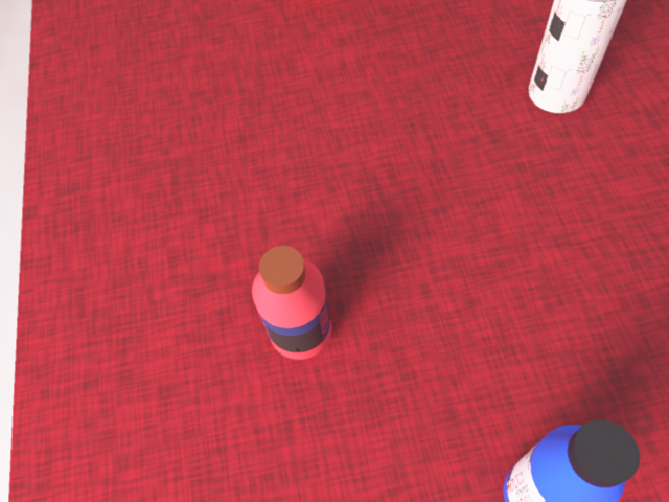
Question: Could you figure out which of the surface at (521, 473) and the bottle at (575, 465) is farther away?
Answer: surface at (521, 473)

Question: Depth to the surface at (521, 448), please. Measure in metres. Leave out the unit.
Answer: 0.448

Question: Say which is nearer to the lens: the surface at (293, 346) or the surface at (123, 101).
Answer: surface at (293, 346)

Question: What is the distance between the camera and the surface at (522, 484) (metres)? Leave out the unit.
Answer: 0.378

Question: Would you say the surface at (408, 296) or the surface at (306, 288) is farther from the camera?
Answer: surface at (408, 296)

